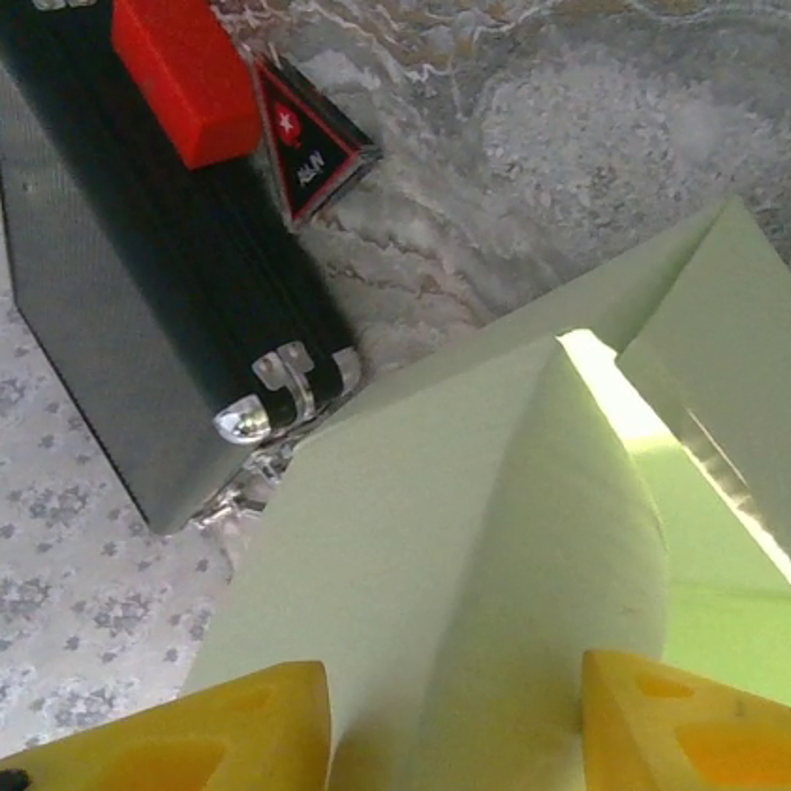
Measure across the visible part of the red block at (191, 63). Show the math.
Physical size ≈ 3.8 cm
Opposite edges: (144, 93), (230, 40)
Apparent size = sqrt((230 - 144)^2 + (93 - 40)^2) = 101 px
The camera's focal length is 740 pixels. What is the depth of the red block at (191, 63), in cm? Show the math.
Depth = focal length * physical size / apparent size = 740 * 3.8 / 101 = 27.8 cm
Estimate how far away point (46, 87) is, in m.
0.271
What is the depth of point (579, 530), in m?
0.110
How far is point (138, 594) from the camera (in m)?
0.688
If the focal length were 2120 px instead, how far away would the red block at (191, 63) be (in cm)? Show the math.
Depth = focal length * physical size / apparent size = 2120 * 3.8 / 101 = 79.8 cm
